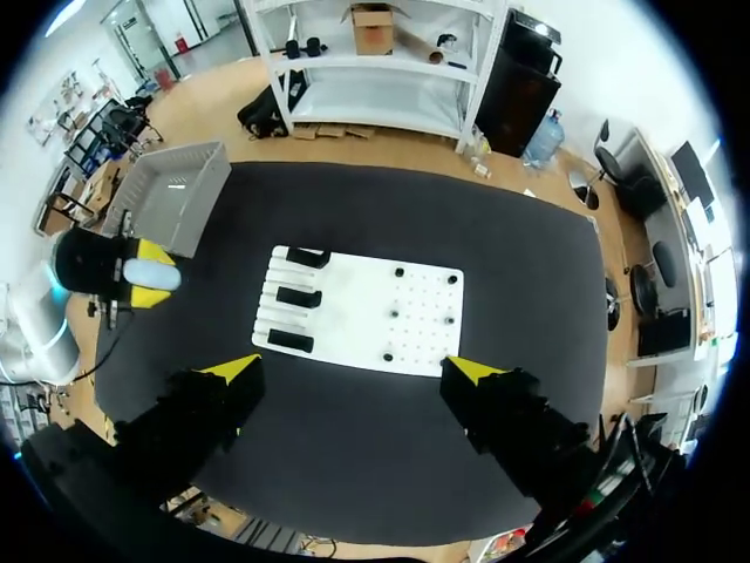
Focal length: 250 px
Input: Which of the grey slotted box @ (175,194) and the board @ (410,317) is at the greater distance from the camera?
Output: The grey slotted box sits farther back.
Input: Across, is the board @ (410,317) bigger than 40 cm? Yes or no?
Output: No
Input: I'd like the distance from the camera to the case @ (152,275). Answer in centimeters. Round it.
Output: 15 cm from the camera.
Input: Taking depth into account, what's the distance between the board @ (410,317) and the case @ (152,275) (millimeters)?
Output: I get 309 mm.
